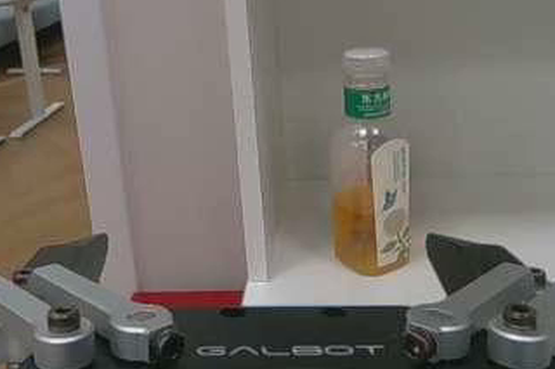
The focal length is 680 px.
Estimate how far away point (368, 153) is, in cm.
57.6
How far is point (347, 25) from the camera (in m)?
0.770
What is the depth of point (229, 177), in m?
0.847
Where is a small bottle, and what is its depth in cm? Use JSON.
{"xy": [366, 151], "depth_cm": 57.7}
